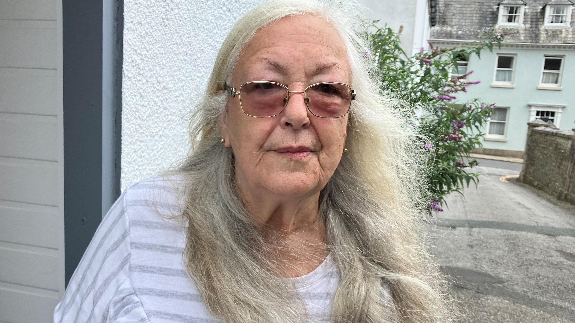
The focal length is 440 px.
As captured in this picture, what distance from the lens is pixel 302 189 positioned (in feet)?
4.09

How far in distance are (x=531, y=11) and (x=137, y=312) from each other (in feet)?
106

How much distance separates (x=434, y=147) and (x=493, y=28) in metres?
2.31

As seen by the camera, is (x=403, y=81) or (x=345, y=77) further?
(x=403, y=81)

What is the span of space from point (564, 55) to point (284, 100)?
1174 inches

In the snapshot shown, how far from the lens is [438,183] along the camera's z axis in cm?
344

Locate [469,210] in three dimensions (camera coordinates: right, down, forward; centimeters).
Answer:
(441, 119, 1059)

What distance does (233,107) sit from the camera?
52.5 inches

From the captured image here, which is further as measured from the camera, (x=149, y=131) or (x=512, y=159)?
(x=512, y=159)

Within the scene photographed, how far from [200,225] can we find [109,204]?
0.81m

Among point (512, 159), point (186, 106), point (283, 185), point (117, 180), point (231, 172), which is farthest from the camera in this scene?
point (512, 159)

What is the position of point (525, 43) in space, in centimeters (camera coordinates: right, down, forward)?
(1404, -695, 2573)

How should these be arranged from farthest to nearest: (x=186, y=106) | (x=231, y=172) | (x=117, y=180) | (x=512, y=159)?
(x=512, y=159)
(x=186, y=106)
(x=117, y=180)
(x=231, y=172)

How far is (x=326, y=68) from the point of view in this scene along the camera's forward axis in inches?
50.4

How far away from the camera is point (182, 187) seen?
1.47 meters

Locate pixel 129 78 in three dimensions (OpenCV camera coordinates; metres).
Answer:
(-0.73, -0.38, 2.01)

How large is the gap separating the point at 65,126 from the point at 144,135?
0.43 meters

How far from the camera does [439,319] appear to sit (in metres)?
1.51

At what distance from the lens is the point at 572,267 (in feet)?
22.1

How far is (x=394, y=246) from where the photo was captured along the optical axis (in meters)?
1.52

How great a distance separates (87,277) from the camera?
53.3 inches

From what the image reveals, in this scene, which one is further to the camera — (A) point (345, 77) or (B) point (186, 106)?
(B) point (186, 106)

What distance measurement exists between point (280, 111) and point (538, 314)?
4.94 metres
